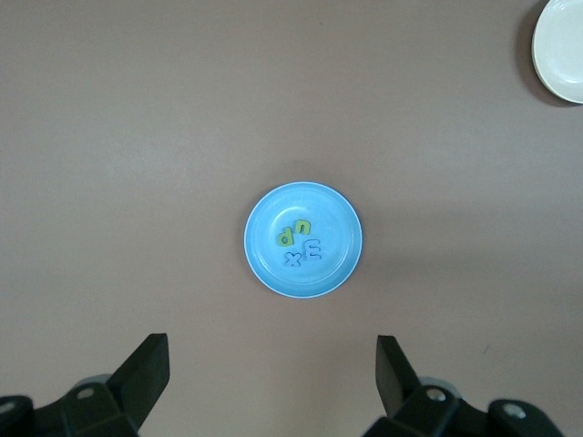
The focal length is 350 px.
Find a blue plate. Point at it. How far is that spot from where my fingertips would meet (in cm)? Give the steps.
Where the fingertips would meet: at (272, 355), depth ≈ 16.4 cm
Blue plate: at (302, 231), depth ≈ 61.6 cm
Ahead = object depth − fingertip depth = 61.6 − 16.4 = 45.2 cm
Right of the fingertips ≈ 2.5 cm
Down from the fingertips ≈ -4.6 cm
Straight-line distance = √(ahead² + right² + down²) = √(45.2² + 2.5² + (-4.6)²) = 45.5 cm
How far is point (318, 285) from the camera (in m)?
0.616
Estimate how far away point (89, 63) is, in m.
0.575
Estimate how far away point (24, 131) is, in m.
0.582
